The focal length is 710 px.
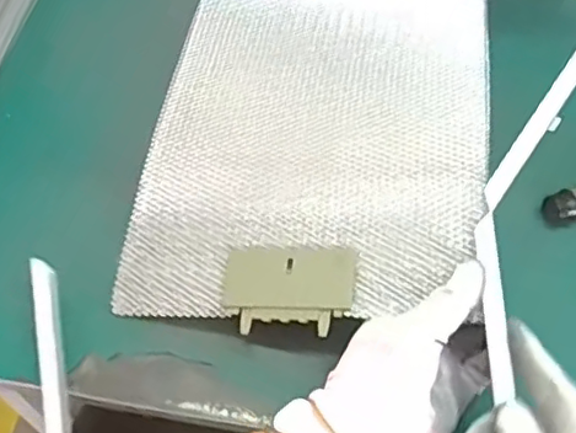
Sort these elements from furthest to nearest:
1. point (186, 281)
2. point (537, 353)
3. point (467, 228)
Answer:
point (186, 281), point (467, 228), point (537, 353)

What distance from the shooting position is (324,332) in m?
0.444

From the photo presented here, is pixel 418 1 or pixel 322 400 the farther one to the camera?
pixel 418 1

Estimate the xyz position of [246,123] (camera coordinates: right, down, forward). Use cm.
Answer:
(-3.2, -7.1, 54.2)

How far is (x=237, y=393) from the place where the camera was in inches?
18.35

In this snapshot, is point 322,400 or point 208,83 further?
point 208,83

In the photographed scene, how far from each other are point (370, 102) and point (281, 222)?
11.4 centimetres

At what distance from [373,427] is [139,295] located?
189 mm

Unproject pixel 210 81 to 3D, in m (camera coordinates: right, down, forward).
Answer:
(-0.062, -0.108, 0.570)

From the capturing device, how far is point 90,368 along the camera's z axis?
0.479m

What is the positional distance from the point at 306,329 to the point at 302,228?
0.233 feet

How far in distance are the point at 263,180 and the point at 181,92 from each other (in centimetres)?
11.8

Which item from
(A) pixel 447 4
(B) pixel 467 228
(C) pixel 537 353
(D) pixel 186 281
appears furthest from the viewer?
(A) pixel 447 4

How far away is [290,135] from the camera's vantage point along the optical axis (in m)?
0.525

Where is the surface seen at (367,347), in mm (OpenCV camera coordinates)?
(46, 76, 414)

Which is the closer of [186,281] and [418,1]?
[186,281]

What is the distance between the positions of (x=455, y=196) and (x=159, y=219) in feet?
0.680

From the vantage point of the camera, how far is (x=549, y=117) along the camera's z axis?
0.452 m

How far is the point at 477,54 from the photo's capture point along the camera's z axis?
0.521m

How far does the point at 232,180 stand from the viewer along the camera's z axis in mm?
515

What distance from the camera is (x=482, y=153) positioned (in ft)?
1.547

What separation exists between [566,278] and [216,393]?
0.262m

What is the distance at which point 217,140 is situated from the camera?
0.538 meters
